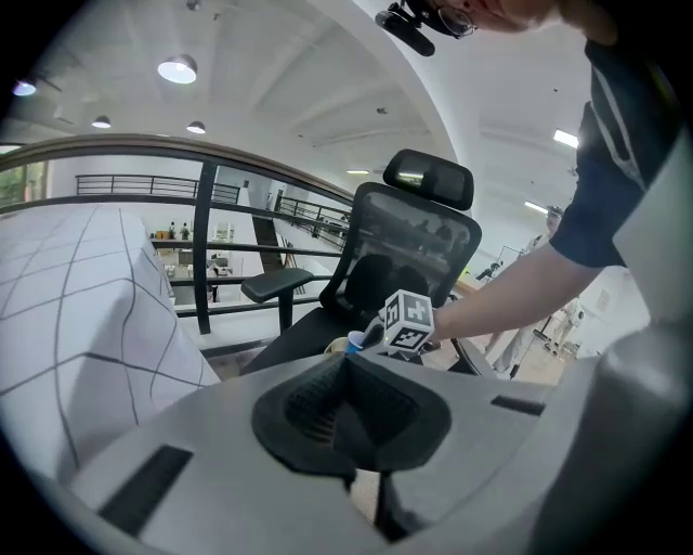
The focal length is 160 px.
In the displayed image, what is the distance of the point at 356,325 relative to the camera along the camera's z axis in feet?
2.184

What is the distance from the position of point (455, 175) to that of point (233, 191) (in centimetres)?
678.1

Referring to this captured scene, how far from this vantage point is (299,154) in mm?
5359

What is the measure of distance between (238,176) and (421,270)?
22.295 feet

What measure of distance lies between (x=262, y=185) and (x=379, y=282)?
22.104 feet

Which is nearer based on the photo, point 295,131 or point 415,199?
point 415,199

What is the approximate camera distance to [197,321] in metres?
0.722

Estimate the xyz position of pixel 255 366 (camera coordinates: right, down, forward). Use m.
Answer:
(-0.221, 0.229, 0.340)

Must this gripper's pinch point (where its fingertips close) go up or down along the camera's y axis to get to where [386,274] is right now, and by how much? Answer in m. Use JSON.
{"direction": "up", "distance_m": 0.051}

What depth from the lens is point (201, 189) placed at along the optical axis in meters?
0.522

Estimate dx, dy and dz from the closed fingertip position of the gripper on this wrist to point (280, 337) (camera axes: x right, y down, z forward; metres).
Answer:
(-0.201, 0.140, 0.347)

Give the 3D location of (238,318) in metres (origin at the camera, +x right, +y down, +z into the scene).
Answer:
(-0.687, 0.286, 0.930)

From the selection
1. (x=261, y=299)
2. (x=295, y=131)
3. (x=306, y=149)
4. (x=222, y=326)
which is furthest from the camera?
(x=306, y=149)

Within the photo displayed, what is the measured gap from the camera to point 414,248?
0.594 meters

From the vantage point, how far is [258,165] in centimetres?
59.7

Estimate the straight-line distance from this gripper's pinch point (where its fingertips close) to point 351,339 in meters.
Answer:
0.329

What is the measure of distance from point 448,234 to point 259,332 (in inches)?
43.77

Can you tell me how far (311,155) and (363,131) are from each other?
2.651 metres

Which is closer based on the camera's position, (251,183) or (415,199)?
(415,199)

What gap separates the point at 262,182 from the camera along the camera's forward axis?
17.574ft

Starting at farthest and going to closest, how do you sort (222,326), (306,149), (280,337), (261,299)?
(306,149) > (222,326) > (280,337) > (261,299)

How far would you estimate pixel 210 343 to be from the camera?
0.691 metres

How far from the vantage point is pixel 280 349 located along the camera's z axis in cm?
42.0

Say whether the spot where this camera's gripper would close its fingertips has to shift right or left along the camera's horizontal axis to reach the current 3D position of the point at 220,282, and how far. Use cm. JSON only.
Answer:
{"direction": "left", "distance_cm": 64.2}

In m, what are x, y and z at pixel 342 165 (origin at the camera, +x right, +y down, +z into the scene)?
(-0.080, -4.978, 6.612)

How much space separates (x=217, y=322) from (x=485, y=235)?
612.1 centimetres

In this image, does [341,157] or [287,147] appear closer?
[287,147]
